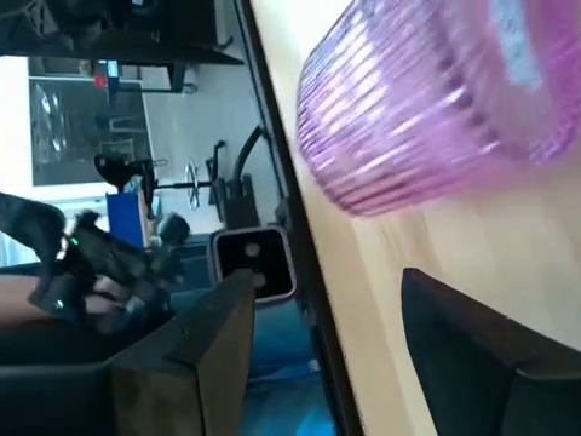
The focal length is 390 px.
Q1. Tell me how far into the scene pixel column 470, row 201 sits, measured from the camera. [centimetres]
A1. 12.3 centimetres

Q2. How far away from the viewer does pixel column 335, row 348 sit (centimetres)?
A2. 21.7 centimetres

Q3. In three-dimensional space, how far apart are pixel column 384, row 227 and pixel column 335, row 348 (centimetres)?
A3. 8.6 centimetres

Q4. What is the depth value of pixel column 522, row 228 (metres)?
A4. 0.108 metres

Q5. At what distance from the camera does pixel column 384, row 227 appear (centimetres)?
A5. 16.7 centimetres

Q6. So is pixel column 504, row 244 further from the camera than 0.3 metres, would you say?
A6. No

